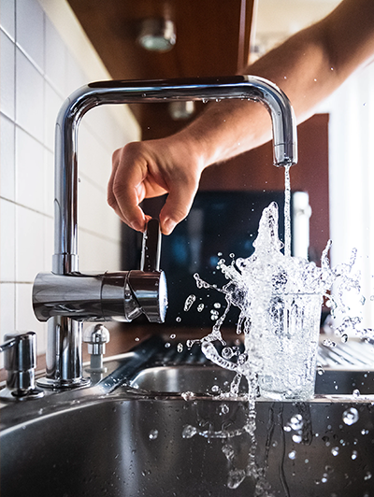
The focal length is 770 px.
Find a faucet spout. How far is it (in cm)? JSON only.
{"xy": [68, 191], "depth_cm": 72.6}
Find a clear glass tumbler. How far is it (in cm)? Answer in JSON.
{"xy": [289, 346], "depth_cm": 74.3}
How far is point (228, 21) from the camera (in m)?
1.094
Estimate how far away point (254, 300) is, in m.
0.786
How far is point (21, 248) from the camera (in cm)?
82.2
